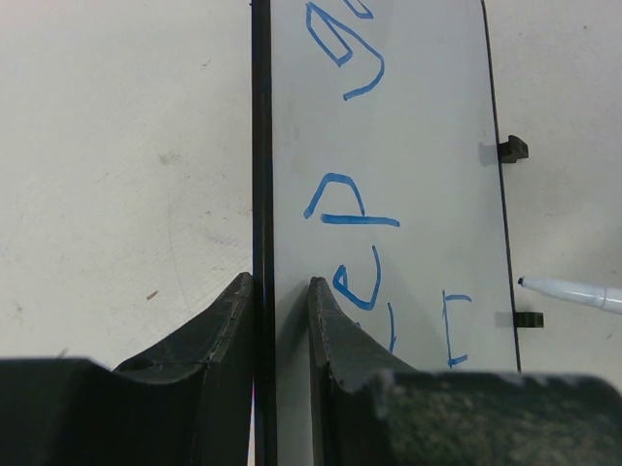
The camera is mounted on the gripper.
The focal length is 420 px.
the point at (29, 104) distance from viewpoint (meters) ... 0.399
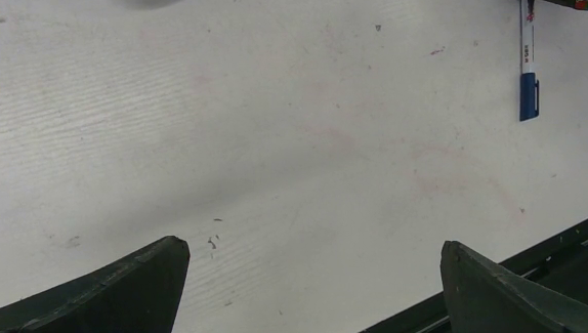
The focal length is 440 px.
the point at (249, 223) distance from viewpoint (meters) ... 0.311
